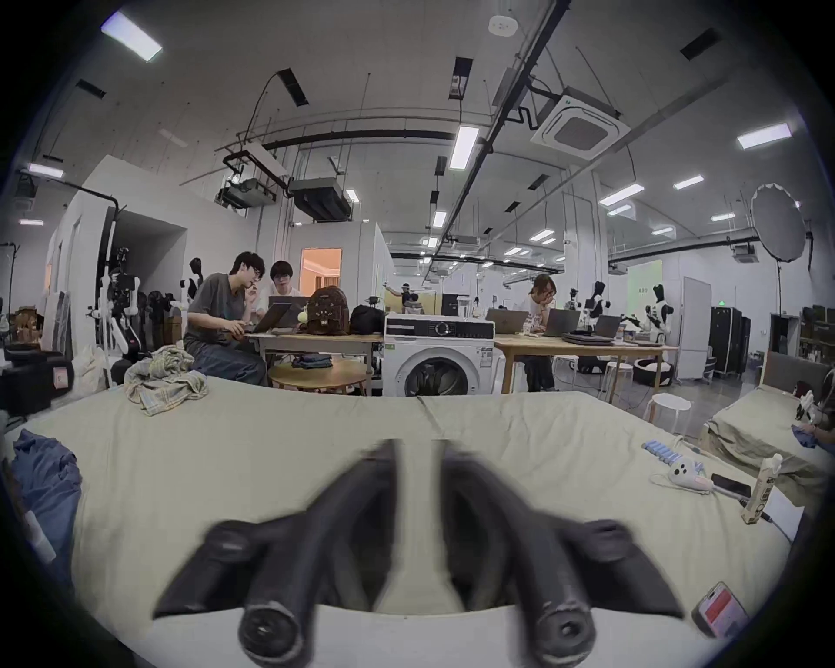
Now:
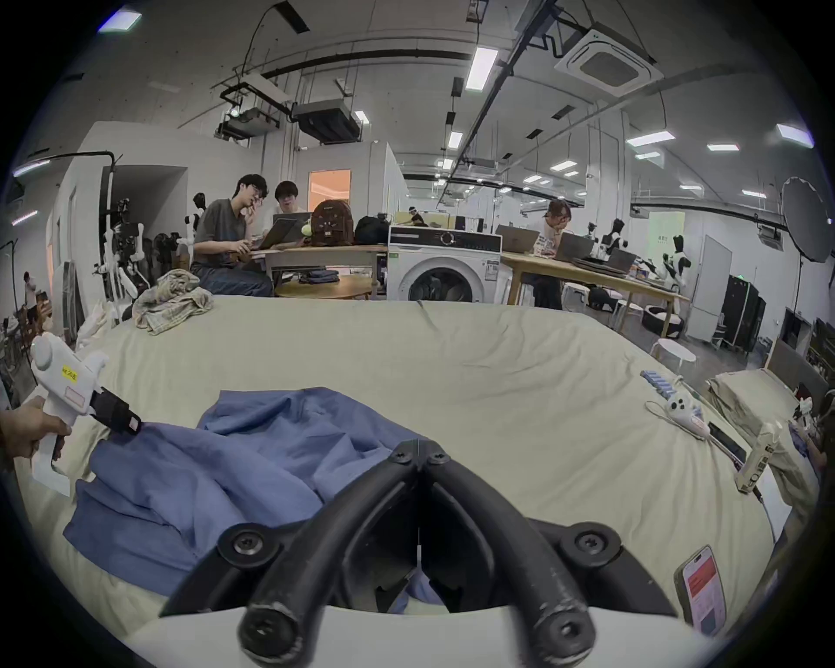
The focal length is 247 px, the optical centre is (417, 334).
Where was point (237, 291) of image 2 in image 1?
[230, 370]
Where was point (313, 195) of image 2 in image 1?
[305, 272]
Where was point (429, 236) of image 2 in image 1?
[425, 327]
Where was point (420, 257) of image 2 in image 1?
[416, 348]
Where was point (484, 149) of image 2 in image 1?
[466, 225]
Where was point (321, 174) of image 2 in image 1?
[313, 251]
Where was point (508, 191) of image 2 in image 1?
[490, 265]
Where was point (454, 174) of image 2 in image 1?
[438, 251]
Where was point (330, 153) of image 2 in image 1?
[323, 231]
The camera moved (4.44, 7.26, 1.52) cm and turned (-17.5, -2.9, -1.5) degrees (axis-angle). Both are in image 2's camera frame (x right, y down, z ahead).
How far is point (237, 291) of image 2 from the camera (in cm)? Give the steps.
Match in image 1: (230, 370)
Lens distortion: too large to triangulate
Depth by eye ≈ 119.7 cm
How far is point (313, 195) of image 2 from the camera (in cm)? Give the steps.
Match in image 1: (305, 272)
Lens distortion: too large to triangulate
Depth by eye ≈ 516.6 cm
